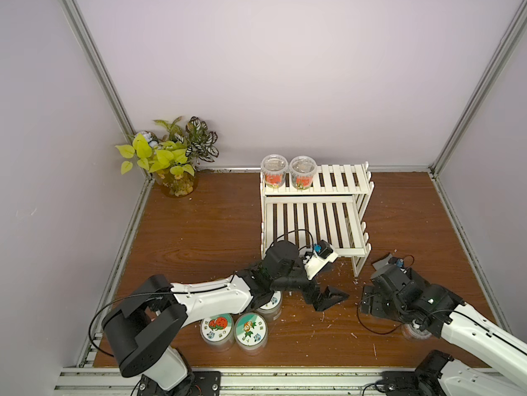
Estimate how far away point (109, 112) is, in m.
1.014
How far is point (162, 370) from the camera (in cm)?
57.2
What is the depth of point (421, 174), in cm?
123.9
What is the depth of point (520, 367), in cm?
44.8
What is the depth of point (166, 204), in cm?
114.6
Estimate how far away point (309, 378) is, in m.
0.777
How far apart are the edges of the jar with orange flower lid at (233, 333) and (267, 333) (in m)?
0.085
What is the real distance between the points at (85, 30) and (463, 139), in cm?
127.0
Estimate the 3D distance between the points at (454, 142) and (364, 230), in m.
0.568
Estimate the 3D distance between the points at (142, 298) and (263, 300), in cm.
26.1
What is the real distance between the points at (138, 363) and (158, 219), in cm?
71.7
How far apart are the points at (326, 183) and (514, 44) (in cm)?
66.5
